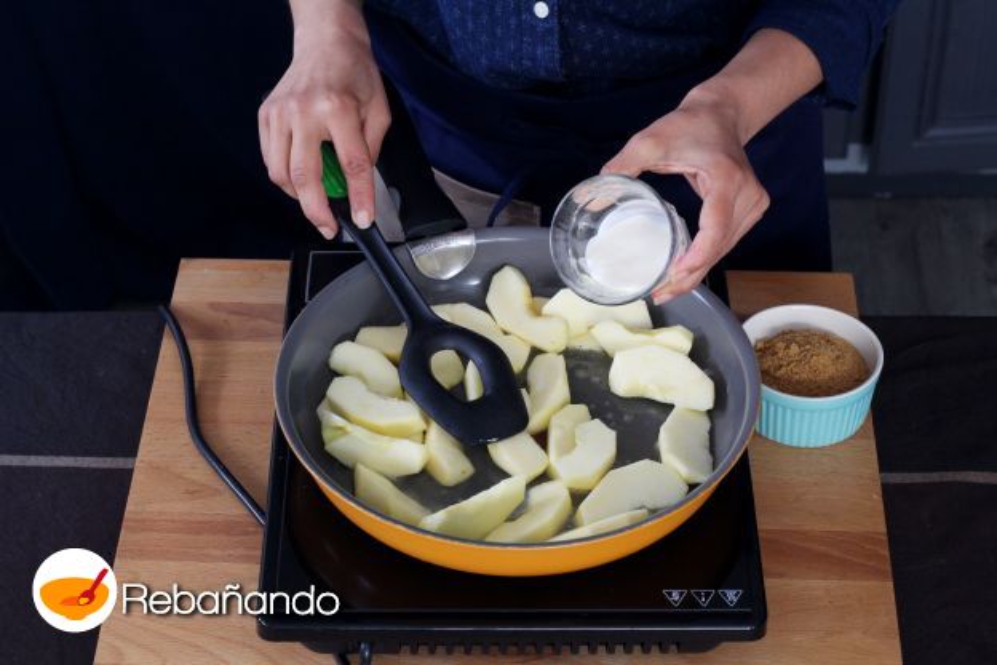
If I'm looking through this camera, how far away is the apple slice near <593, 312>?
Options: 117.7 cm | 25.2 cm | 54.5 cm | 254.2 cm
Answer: 117.7 cm
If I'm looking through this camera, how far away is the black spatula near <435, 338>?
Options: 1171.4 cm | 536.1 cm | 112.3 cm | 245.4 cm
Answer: 112.3 cm
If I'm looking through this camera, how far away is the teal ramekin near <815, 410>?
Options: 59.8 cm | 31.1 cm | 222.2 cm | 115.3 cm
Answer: 115.3 cm
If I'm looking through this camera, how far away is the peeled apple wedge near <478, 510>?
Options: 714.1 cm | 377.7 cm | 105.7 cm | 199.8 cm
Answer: 105.7 cm
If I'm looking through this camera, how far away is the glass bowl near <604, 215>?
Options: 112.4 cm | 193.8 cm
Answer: 112.4 cm
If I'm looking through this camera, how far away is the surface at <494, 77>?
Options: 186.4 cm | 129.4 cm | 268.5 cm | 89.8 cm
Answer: 129.4 cm
